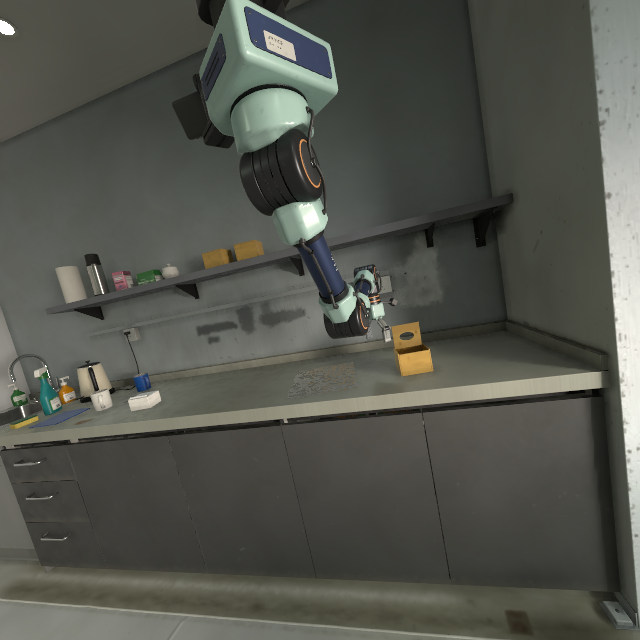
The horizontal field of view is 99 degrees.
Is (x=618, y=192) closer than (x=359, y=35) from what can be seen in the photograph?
Yes

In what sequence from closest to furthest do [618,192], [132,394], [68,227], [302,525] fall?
[618,192] < [302,525] < [132,394] < [68,227]

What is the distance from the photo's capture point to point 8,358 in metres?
2.05

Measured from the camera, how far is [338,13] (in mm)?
1315

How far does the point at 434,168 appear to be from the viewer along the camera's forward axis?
1.34 meters

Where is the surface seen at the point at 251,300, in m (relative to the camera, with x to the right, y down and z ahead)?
(-0.405, -0.115, 1.619)

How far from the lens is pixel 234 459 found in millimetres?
1124

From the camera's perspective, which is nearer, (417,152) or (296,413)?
(296,413)

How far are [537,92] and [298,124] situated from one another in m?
0.95

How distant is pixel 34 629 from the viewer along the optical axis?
122.5cm

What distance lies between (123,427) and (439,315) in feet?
5.17

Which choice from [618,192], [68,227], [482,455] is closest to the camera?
[618,192]

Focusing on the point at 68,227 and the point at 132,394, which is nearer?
the point at 132,394

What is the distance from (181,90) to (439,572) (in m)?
2.58

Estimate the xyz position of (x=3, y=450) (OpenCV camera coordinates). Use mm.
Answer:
(-1631, 673, 1412)

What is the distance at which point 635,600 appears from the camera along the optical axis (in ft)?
2.77

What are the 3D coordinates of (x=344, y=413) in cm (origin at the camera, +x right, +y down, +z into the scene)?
(9.4, 35.8, 105.0)

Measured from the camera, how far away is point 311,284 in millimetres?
1550

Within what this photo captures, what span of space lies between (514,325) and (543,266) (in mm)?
360

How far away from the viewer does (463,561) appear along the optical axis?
0.99 m

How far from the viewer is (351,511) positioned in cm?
105.2

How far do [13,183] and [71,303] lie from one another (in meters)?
1.02

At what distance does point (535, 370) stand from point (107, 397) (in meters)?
1.92
